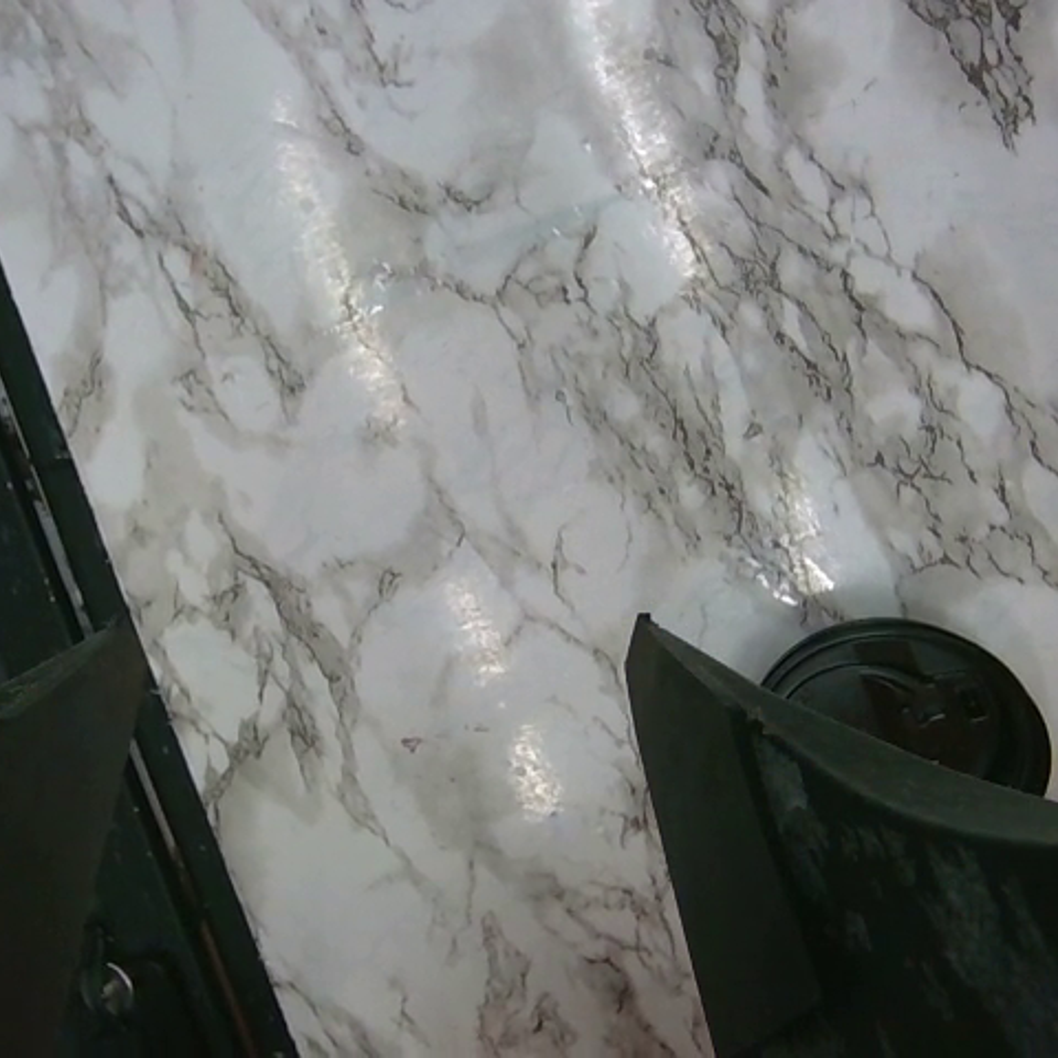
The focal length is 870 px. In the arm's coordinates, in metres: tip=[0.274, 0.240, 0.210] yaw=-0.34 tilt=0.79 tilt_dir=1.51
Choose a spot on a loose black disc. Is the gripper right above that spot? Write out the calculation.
Loose black disc: pixel (907, 695)
Where the gripper would land: (533, 523)
Error right in the image ≈ 0.130 m
Error up in the image ≈ -0.055 m
Image right, in the arm's axes = (cos(yaw), sin(yaw)) = (cos(-0.34), sin(-0.34)) = (0.943, -0.333)
Image up, in the arm's axes = (-sin(yaw), cos(yaw)) = (0.333, 0.943)
Move = error right × image right + error up × image up = 0.130 × (0.943, -0.333) + (-0.055) × (0.333, 0.943) = (0.104, -0.095) m
Target = tip + move = (0.274, 0.240) + (0.104, -0.095) = (0.378, 0.145) m
Length of the move = √(0.104² + (-0.095)²) = 0.141 m
Lined up (within 0.02 m)? 0.141 ≥ 0.02, so no
